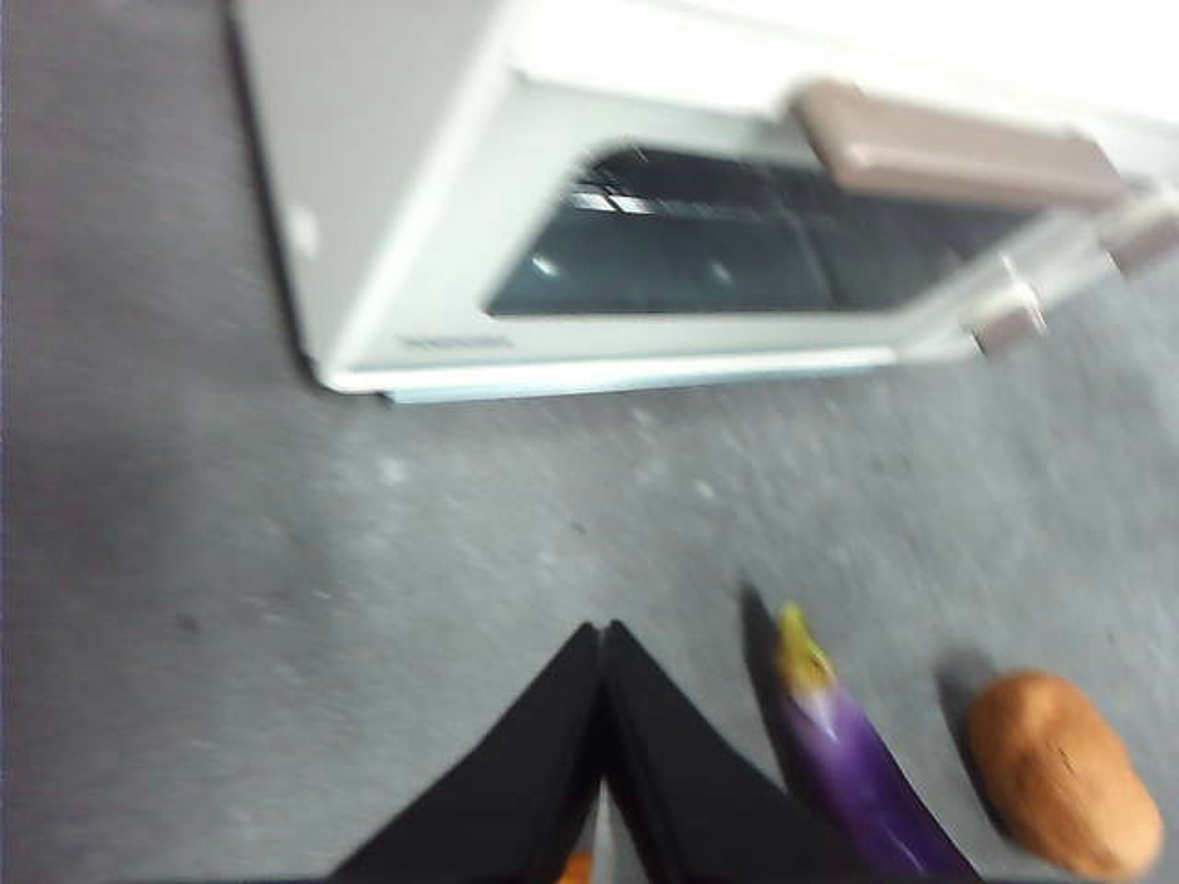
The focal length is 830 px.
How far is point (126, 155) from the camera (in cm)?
32.1
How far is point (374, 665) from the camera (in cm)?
28.4
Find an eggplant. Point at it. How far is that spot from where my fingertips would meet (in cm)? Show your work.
Where the fingertips would meet: pixel (609, 644), depth ≈ 12.3 cm
Eggplant: pixel (848, 756), depth ≈ 34.1 cm
Ahead = object depth - fingertip depth = 34.1 - 12.3 = 21.8 cm
Right of the fingertips ≈ 9.8 cm
Down from the fingertips ≈ 9.7 cm
Straight-line distance = √(ahead² + right² + down²) = √(21.8² + 9.8² + 9.7²) = 25.8 cm
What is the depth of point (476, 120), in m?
0.192
